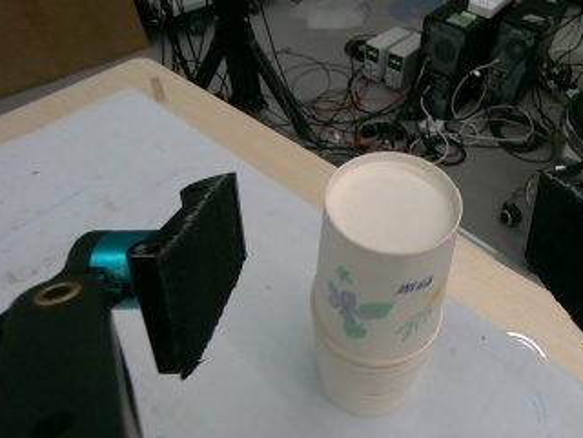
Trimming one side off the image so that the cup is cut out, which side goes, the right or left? Right
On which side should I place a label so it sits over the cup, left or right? Right
